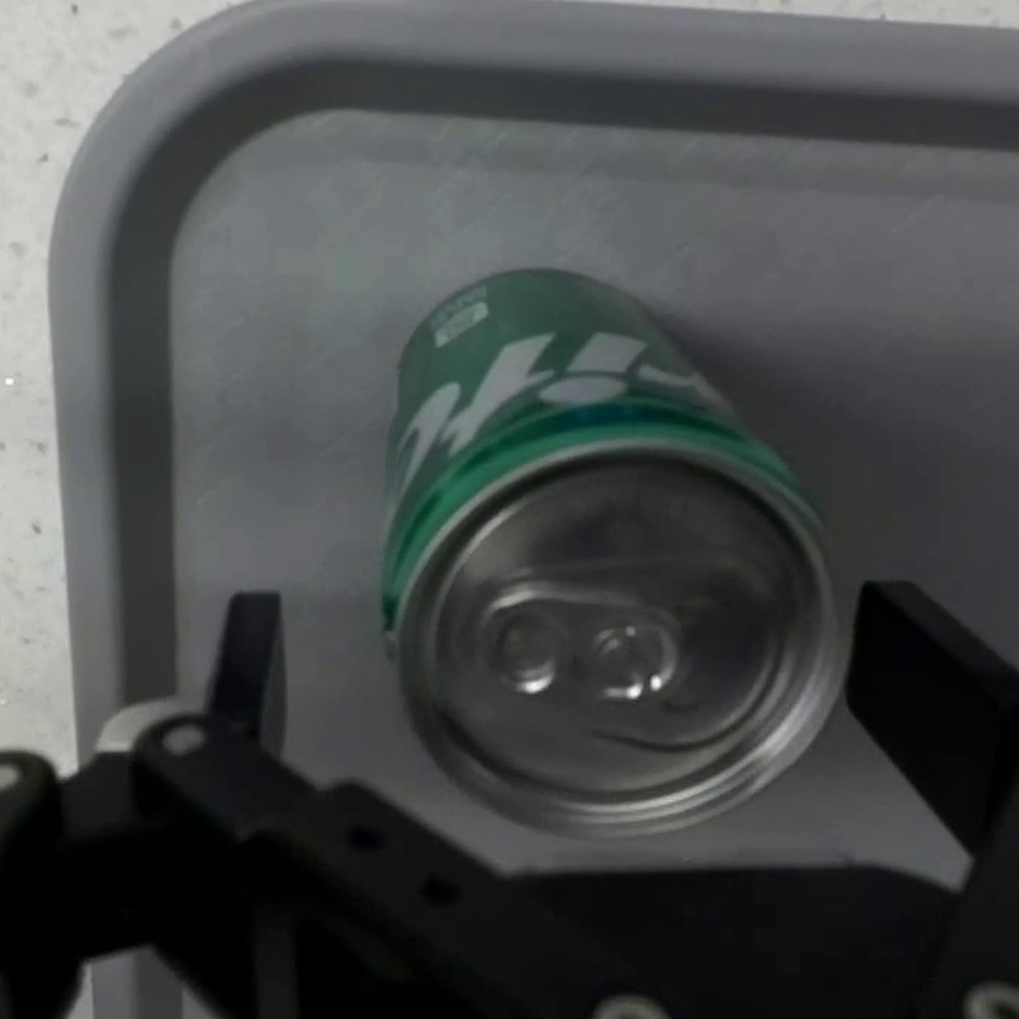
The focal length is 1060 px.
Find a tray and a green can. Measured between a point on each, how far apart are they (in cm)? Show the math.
Tray: pixel (942, 222), depth: about 20.5 cm
Green can: pixel (613, 613), depth: about 12.4 cm
Offset across the image: about 10.7 cm
Depth offset = 20.5 - 12.4 = 8.1 cm
Distance = sqrt(offset across the image^2 + depth offset^2) = sqrt(10.7^2 + 8.1^2) = 13.4 cm
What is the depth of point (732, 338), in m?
0.215
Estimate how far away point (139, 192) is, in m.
0.196
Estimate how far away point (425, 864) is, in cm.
8.6
